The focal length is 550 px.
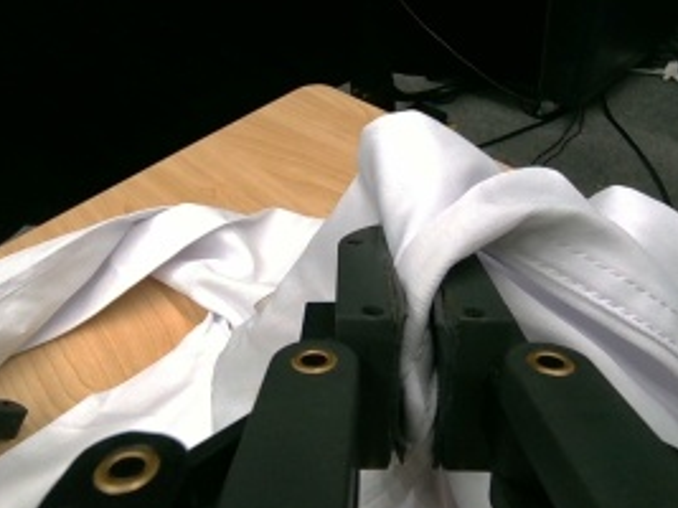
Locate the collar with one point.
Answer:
[450,201]

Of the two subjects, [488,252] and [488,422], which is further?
[488,252]

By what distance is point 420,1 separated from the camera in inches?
55.24

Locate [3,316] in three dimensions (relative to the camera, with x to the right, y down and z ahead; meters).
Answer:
(-0.200, 0.037, 0.334)

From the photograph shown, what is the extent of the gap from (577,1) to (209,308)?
4.039 ft

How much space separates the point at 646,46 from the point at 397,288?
185.3 cm

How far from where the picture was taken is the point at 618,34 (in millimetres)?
1390

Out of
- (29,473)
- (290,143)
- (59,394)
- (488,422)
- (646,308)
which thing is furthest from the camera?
(290,143)

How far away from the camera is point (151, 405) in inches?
12.15

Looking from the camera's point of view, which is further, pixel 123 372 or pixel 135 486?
pixel 123 372

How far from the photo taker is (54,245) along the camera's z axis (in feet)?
1.165

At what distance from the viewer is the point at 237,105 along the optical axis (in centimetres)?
121.1

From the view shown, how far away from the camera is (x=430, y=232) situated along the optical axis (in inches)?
3.75

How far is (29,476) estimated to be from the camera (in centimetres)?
29.3

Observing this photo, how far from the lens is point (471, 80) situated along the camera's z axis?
5.074 feet

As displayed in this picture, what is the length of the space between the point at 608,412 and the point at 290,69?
51.05 inches

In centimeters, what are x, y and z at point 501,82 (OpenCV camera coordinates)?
(43.1, -45.4, 143.5)

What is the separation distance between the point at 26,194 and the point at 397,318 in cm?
106.9
